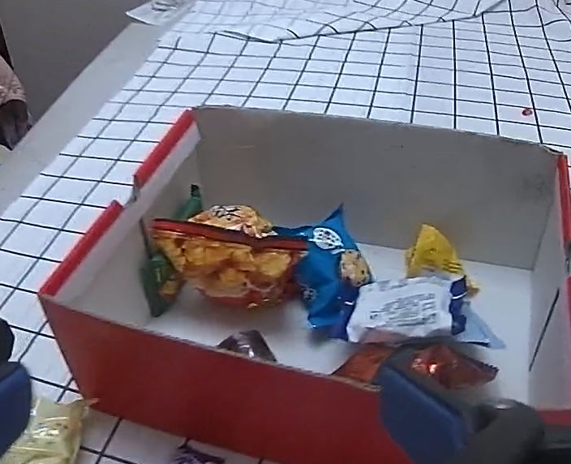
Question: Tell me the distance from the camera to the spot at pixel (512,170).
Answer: 16.0 inches.

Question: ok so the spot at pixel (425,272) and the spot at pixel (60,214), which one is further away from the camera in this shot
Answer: The spot at pixel (60,214).

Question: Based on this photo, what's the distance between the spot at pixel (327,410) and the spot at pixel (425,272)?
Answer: 6.6 inches.

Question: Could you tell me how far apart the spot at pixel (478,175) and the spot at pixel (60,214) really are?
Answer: 14.5 inches.

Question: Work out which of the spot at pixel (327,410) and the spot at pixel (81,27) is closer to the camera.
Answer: The spot at pixel (327,410).

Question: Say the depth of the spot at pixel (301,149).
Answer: 17.7 inches.

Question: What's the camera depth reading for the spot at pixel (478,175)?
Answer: 16.4 inches.

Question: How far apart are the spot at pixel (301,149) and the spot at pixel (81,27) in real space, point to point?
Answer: 41.0 inches.

